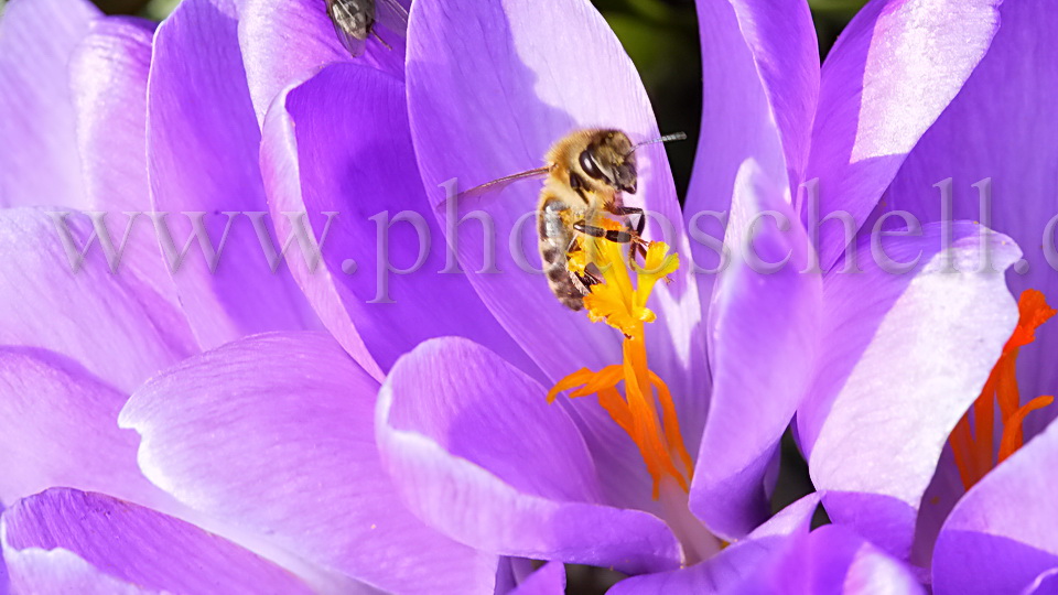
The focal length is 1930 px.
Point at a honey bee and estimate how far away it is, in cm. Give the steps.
Pixel: (581, 201)
Opposite edges: (552, 291), (610, 131)
Size in the image = sqrt((610 - 552)**2 + (291 - 131)**2) = 170 px
Physical size ~ 1.2 cm
Depth = focal length * physical size / size in the image = 1930 * 1.2 / 170 = 13.6 cm
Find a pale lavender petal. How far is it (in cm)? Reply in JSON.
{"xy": [509, 119], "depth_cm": 14.4}
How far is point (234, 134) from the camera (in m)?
0.143
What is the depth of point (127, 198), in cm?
14.5
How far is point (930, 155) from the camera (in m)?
0.141
